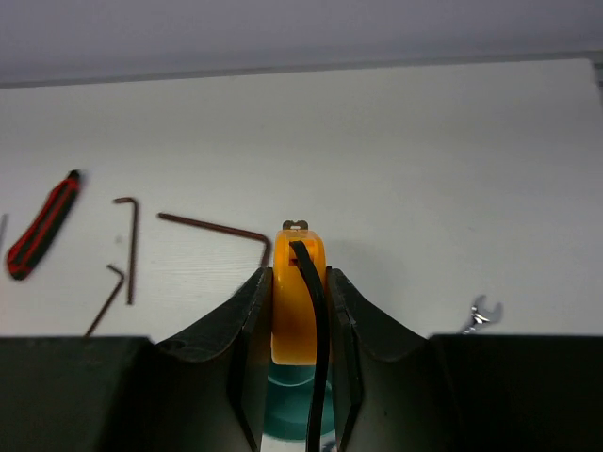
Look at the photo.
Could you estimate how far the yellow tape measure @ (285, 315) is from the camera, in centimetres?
13.6 cm from the camera.

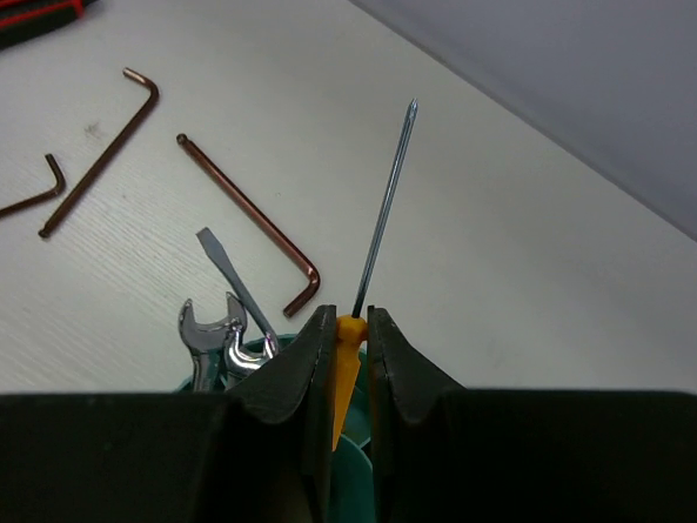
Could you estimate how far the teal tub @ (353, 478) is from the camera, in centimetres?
20.3 cm from the camera.

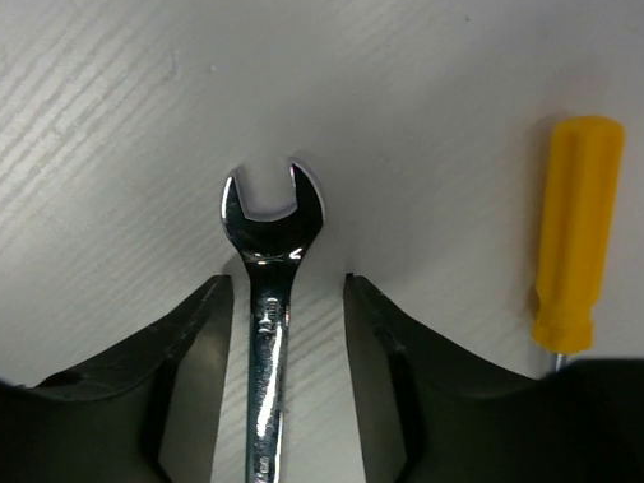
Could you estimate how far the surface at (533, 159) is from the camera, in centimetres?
14.1 cm from the camera.

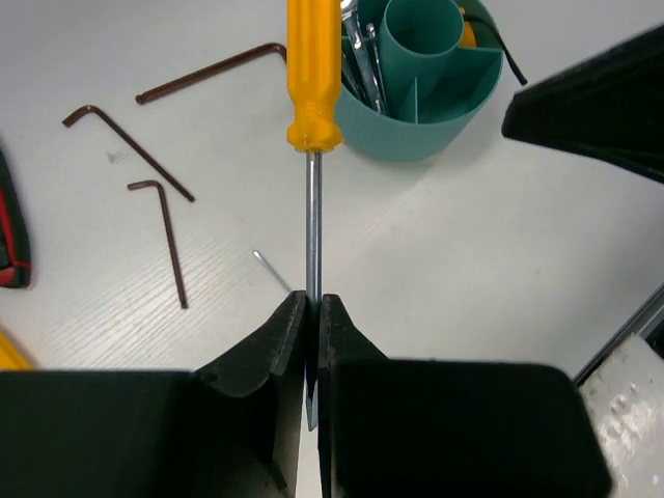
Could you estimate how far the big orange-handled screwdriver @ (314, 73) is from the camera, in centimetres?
12.3 cm from the camera.

